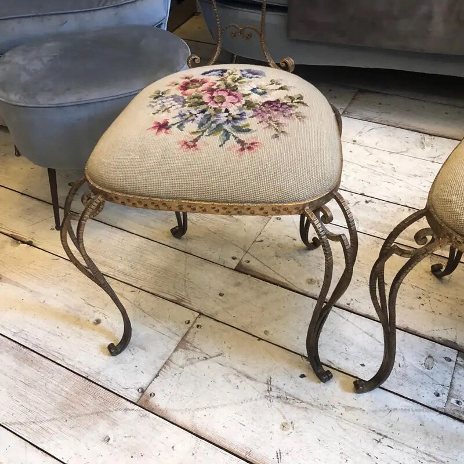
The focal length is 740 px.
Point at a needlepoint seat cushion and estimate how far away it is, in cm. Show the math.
Location: (221, 139)
Edges: (93, 151), (338, 132)
Size in the image = sqrt((338 - 93)^2 + (151 - 132)^2) = 246 px
Real size ≈ 43.0 cm
Distance = focal length * real size / size in the image = 740 * 43.0 / 246 = 129.3 cm
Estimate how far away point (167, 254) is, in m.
1.77
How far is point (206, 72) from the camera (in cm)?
149.8
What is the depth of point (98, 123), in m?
1.67
